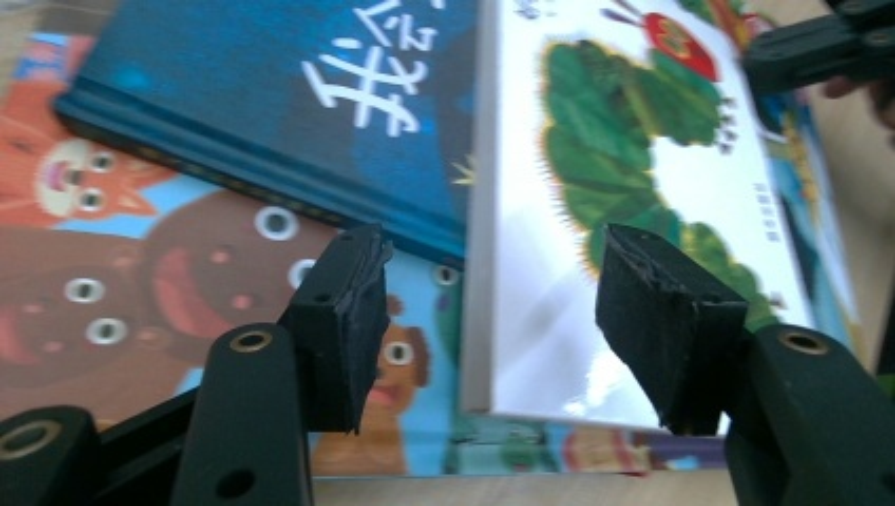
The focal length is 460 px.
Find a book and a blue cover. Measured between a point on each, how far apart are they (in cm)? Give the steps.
Book: at (625, 140), depth ≈ 15.5 cm
Blue cover: at (300, 98), depth ≈ 12.2 cm
Gap in the image plane ≈ 9.9 cm
Depth gap = 15.5 - 12.2 = 3.3 cm
Total distance = √(gap in the image plane² + depth gap²) = √(9.9² + 3.3²) = 10.4 cm
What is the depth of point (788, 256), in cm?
17.0
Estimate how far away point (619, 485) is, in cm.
15.8
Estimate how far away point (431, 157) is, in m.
0.133
